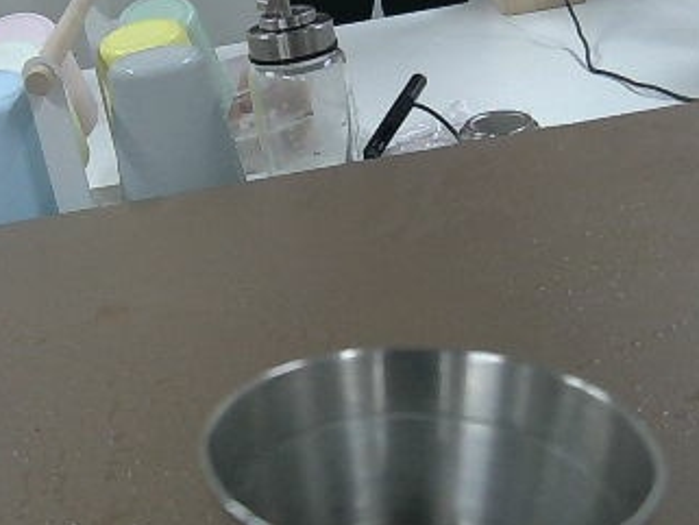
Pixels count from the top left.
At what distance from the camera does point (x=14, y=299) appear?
45.0 cm

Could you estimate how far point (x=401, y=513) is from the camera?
22.1 cm

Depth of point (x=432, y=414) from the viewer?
22.8 cm

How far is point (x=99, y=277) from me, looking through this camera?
45.8 cm

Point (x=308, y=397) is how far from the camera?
22.3 cm

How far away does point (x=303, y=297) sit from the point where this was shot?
41.7 cm

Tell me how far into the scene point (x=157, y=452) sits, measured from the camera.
33.9 cm

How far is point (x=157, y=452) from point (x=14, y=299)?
14.9 cm

